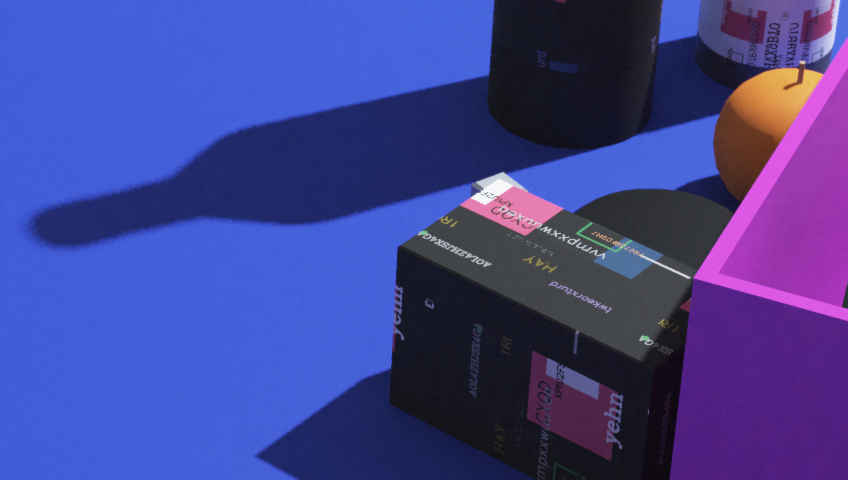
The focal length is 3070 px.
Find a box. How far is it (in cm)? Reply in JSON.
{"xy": [541, 339], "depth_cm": 115.0}
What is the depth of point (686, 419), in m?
1.04
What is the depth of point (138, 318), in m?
1.26
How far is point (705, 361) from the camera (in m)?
1.02
